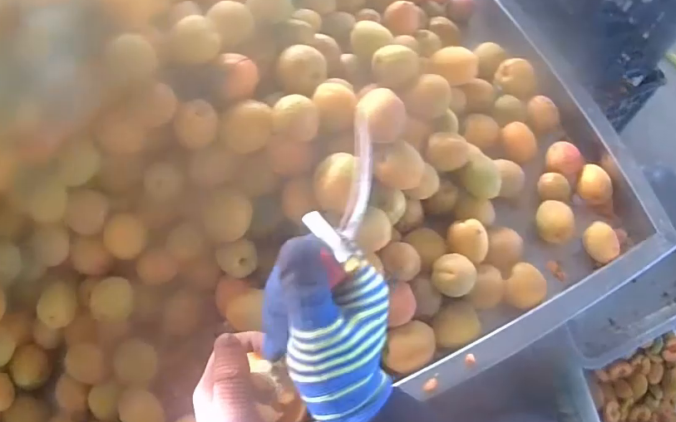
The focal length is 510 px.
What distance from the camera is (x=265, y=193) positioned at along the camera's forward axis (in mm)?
435

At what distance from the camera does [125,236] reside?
0.43m

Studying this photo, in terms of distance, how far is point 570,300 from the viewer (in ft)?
1.47

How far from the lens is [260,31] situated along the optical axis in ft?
1.46

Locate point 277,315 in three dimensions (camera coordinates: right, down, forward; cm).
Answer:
(-3.7, 6.3, 30.1)

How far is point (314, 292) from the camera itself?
0.28 meters

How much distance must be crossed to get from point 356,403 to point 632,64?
805 mm

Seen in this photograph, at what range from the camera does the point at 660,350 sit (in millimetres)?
734

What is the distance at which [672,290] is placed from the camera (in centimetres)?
66.7

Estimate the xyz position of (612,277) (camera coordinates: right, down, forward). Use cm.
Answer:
(27.5, 6.3, 45.8)

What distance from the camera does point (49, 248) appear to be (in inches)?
16.63

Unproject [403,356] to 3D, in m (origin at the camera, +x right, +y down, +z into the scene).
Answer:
(0.058, 0.128, 0.439)

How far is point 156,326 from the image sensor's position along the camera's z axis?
17.23 inches

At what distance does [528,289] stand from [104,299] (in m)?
0.40
